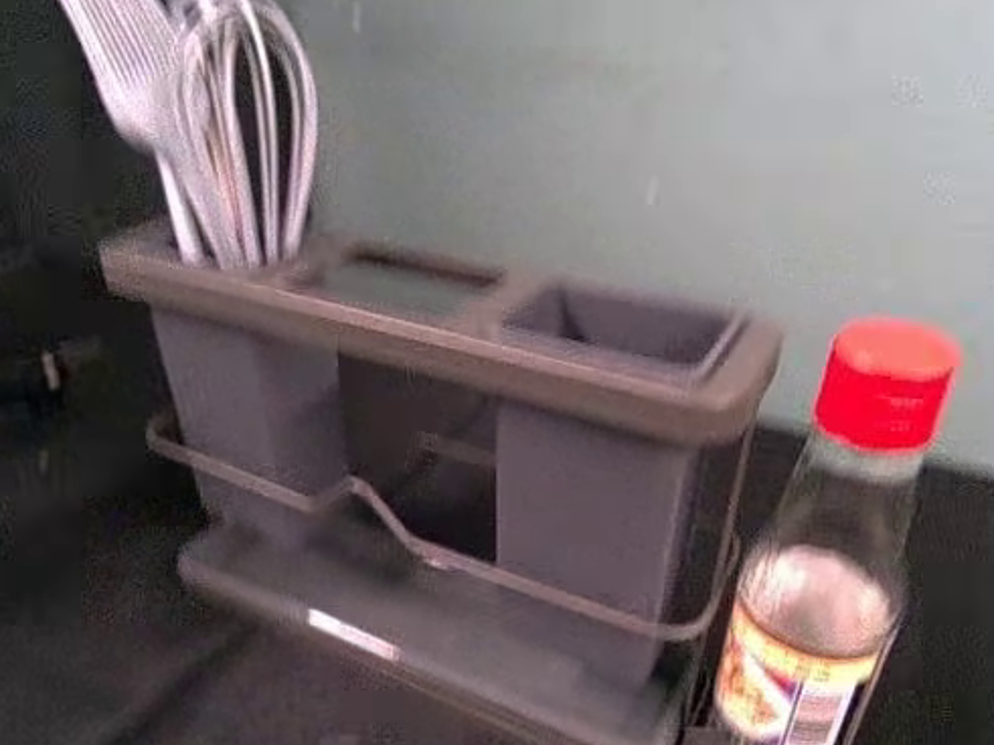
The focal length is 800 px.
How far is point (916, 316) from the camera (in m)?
0.696
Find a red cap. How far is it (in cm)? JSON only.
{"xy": [889, 371], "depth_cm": 18.9}
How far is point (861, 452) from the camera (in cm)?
20.3
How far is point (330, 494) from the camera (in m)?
0.313
